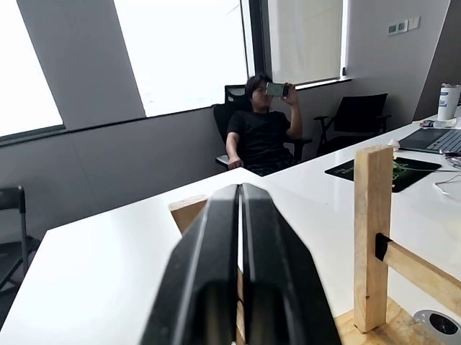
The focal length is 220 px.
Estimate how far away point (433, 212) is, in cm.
39.8
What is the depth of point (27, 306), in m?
0.384
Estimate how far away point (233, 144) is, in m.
1.243
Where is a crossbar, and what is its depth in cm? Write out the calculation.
Position in the image: (421, 269)
Opposite edges: (416, 286), (432, 264)
Span in pixels = sqrt((432 - 416)^2 + (286 - 264)^2) = 27 px
Actual span: about 1.9 cm
Distance from the camera = focal length * actual span / span in pixels = 220 * 1.9 / 27 = 15.5 cm
